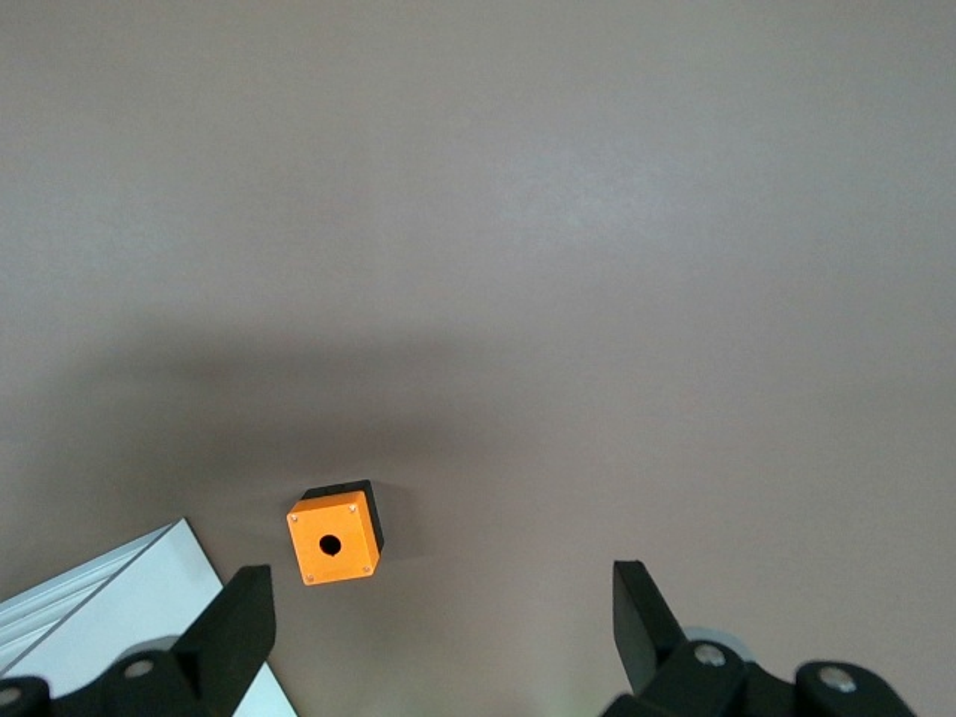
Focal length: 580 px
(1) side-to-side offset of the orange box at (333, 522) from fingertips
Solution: left: 5.1 in
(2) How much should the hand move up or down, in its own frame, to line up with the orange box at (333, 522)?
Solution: down: 5.6 in
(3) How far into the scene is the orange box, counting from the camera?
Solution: about 22.1 in
